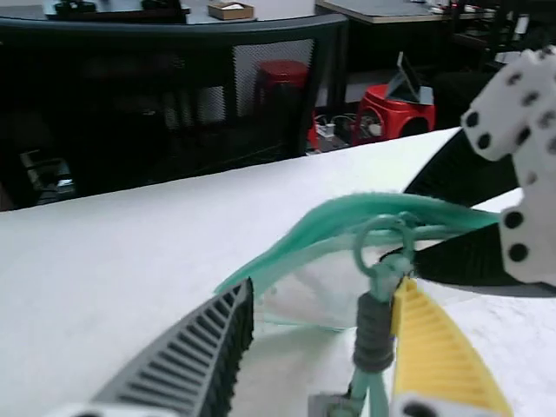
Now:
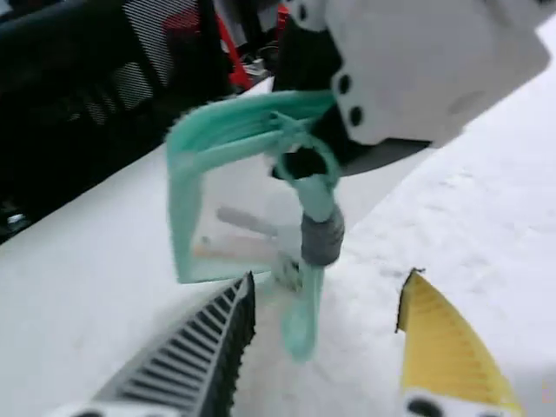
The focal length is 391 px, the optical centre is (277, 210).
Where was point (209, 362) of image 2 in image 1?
on the gripper
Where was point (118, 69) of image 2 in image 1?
[206, 88]
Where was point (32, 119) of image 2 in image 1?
[115, 104]
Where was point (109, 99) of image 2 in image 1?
[187, 110]
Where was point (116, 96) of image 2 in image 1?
[194, 110]
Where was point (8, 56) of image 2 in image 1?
[118, 44]
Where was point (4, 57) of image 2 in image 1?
[115, 43]
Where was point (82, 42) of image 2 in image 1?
[186, 55]
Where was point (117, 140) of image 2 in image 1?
[179, 148]
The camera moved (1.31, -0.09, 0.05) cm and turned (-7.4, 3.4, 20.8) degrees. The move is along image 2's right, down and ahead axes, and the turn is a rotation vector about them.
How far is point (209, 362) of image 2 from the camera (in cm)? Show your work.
Same point in image 1: it moves with the camera, so can't triangulate
Estimated depth ~ 9.2 cm
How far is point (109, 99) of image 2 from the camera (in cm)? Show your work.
Same point in image 1: (187, 110)
Lens distortion: small
Corrected for the turn = (187, 110) rotated by (7.4, -3.4, -20.8) degrees = (118, 99)
Disparity in x = 118 - 109 = 9 px, too small to triangulate
Estimated depth ~ 59.1 cm
